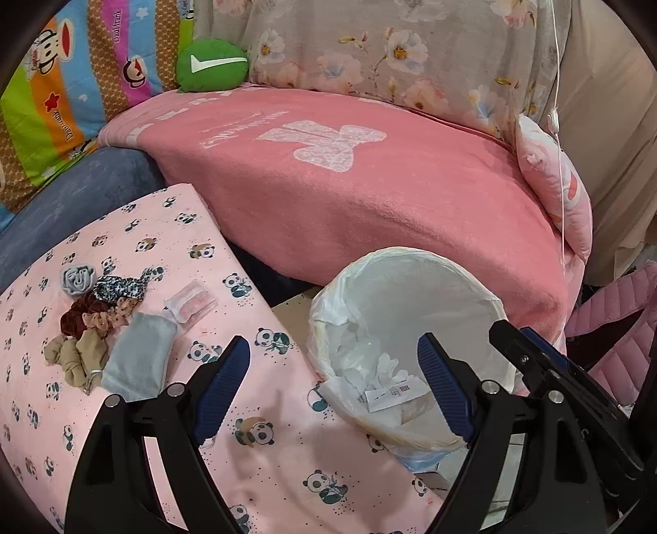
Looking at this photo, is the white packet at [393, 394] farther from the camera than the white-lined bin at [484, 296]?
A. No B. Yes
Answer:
B
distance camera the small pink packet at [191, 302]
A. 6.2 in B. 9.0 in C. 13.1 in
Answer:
B
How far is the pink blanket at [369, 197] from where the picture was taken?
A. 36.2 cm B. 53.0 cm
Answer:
A
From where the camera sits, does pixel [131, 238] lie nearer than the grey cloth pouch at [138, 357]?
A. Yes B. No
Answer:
B
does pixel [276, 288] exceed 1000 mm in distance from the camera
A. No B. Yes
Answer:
A
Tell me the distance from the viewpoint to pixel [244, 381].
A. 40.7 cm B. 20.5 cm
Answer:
B
